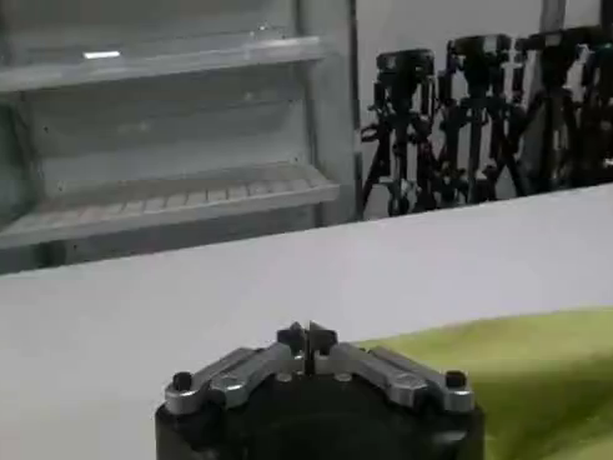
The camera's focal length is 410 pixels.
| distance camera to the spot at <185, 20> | 1.27 metres |
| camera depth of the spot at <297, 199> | 1.08 metres |
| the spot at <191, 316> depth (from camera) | 0.44 metres |
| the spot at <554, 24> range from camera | 1.74 metres |
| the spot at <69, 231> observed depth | 0.99 metres |
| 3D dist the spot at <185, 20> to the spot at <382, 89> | 0.66 metres |
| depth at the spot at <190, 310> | 0.45 metres |
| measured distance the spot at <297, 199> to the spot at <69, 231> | 0.58 metres |
